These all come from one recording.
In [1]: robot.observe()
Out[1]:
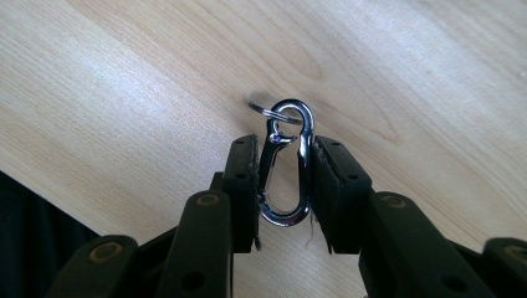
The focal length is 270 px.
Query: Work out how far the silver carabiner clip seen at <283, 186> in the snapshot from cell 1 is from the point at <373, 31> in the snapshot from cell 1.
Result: 84 mm
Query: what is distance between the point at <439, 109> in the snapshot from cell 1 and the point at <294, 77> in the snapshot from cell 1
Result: 71 mm
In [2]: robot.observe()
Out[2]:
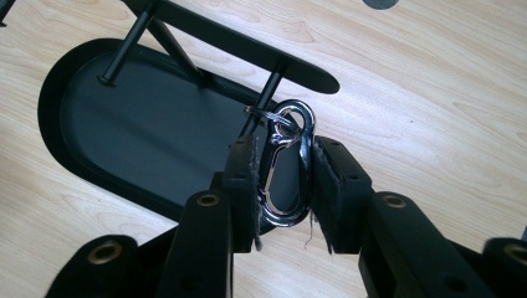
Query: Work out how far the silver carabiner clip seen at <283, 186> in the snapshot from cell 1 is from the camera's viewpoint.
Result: 137 mm
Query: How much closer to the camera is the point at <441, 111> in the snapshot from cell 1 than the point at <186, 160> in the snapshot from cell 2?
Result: 175 mm
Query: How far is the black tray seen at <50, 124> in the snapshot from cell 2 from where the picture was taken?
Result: 302 mm
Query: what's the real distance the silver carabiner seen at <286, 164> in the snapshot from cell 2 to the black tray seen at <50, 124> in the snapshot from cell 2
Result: 270 mm
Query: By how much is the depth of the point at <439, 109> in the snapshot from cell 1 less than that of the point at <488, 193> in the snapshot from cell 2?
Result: 167 mm
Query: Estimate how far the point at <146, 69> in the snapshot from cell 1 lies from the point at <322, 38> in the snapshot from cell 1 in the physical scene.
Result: 83 mm
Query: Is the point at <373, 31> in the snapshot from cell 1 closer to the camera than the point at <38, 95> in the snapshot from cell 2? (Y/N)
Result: Y
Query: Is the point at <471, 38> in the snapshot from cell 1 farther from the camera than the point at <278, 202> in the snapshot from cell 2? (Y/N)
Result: N
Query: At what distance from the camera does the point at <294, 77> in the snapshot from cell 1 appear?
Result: 126 mm
